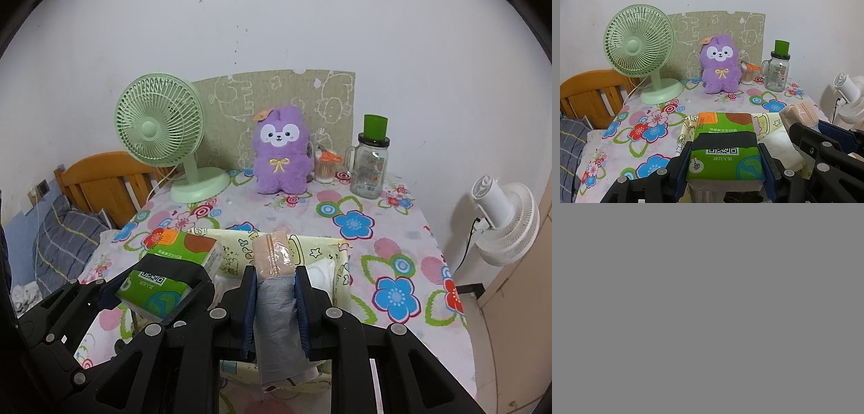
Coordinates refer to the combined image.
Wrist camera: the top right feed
Query: Depth-wise, which is further back, the yellow cartoon-print fabric bin at [686, 129] or the purple plush at [719, 67]?
Result: My answer is the purple plush.
Query: Grasp planning: width of the purple plush at [719, 67]?
Result: 13.3 cm wide.
Query: Estimate depth: the green tissue pack at [725, 147].
Result: The depth is 9.9 cm.
Query: Tell me how far it is between the purple plush at [719, 67] and the green tissue pack at [725, 147].
Result: Somewhere around 38.5 cm.
